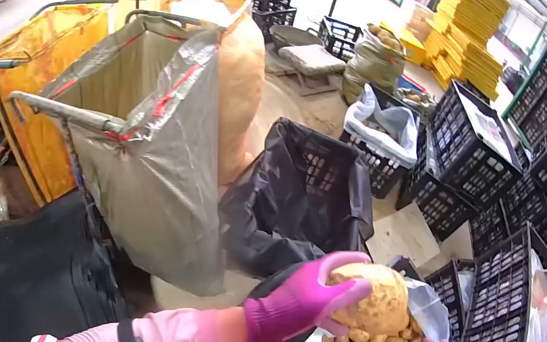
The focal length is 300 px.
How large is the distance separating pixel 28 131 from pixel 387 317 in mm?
721

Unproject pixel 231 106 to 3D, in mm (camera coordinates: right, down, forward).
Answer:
(-98, -158, 725)

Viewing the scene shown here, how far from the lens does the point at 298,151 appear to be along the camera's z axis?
1.15 metres

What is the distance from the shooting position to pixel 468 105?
115.7 cm

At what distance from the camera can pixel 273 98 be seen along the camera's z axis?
1.63 meters

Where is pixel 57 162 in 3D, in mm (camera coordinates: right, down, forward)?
(-499, -38, 580)

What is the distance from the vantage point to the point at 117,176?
391mm

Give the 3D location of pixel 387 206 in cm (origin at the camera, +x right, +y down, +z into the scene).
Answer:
(54.0, 14.9, 135.1)

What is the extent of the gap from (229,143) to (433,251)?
3.361 feet

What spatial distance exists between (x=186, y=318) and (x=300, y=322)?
12.2 cm

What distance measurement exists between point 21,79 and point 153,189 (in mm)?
355

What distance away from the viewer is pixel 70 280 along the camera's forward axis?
1.537 feet

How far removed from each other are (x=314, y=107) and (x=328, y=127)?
0.21 m

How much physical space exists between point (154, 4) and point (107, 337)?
1.14 m

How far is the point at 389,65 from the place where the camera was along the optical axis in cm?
152.5

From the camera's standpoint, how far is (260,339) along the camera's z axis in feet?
0.92

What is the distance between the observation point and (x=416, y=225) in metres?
1.27

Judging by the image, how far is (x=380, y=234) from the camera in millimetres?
1235
